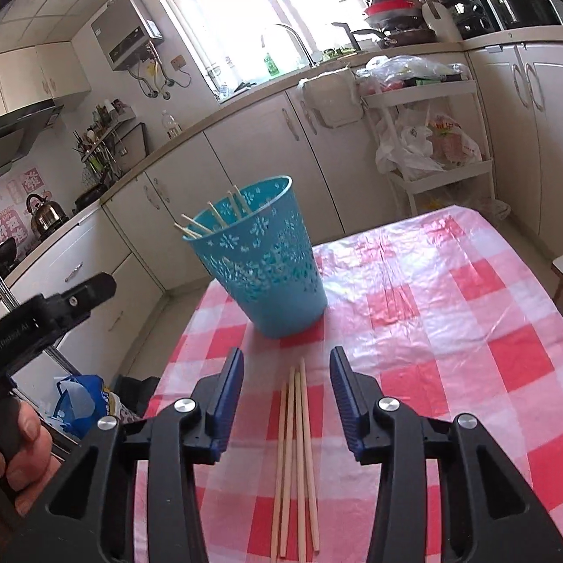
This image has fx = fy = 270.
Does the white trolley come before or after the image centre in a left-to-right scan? after
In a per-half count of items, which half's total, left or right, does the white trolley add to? right
